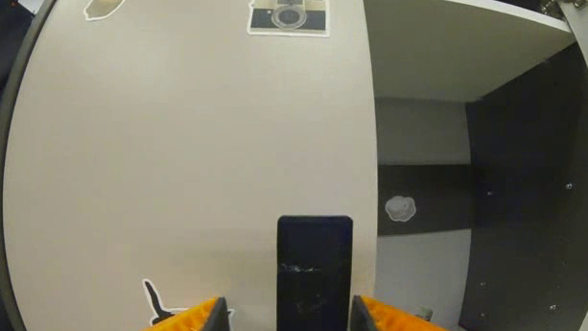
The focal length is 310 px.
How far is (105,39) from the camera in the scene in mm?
176

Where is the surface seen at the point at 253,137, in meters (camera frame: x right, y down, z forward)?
(-0.022, -0.017, 0.166)

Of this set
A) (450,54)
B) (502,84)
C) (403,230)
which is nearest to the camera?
(450,54)

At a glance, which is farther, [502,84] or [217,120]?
[502,84]

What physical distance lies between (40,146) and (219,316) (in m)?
0.178

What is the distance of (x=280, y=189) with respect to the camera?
16.2 centimetres

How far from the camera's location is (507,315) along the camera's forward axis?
0.297 meters

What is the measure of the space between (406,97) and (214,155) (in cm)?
36.2

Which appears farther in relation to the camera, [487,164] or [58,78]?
[487,164]

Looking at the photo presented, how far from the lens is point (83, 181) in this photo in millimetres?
161

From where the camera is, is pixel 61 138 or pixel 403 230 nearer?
pixel 61 138

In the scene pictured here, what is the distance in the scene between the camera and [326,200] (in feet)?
0.527

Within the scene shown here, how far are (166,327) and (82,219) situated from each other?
102 mm

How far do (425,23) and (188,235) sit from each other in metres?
0.261

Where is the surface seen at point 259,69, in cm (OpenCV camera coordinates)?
(-2.0, -6.4, 17.3)

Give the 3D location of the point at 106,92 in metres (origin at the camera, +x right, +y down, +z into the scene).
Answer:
(-0.124, -0.053, 0.170)

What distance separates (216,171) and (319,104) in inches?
2.82

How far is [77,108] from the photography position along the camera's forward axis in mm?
169

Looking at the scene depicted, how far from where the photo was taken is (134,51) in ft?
0.573

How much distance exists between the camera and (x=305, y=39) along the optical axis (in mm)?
177

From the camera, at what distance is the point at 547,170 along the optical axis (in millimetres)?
266

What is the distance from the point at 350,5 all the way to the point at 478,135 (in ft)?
1.175

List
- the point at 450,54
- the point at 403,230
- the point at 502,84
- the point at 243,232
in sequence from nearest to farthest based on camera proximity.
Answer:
the point at 243,232 < the point at 450,54 < the point at 502,84 < the point at 403,230
